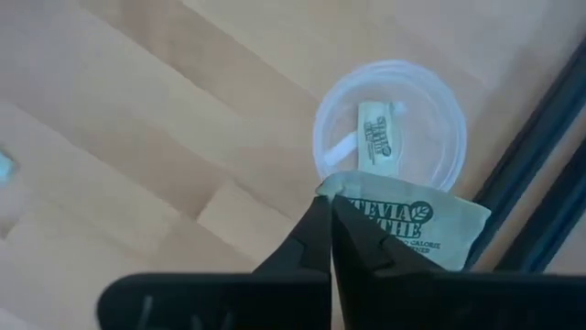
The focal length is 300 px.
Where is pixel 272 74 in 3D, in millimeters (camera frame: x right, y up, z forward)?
(-16, 73, 242)

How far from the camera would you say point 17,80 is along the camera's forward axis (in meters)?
0.228

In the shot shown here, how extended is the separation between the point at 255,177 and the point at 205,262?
82 millimetres

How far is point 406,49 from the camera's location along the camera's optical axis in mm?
249

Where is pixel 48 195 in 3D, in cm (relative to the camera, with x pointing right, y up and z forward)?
(-19.4, -2.5, 23.3)

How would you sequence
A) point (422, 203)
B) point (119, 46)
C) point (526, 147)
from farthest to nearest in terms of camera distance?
1. point (526, 147)
2. point (119, 46)
3. point (422, 203)

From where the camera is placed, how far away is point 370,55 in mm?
247

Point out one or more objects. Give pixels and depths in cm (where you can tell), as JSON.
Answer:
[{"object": "clear bin", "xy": [388, 128]}, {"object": "Stevia packet", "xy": [414, 228], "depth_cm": 11.5}]

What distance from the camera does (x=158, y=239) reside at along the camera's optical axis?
242 millimetres

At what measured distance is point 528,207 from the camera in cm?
26.6

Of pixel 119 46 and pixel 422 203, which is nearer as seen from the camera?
pixel 422 203

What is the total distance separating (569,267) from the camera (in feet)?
0.856

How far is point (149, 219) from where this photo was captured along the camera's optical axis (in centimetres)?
24.0

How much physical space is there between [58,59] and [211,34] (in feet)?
0.393

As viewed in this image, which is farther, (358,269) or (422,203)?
(422,203)

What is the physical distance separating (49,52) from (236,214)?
19.2 cm

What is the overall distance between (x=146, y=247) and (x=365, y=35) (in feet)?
0.825

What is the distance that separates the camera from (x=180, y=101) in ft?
0.781
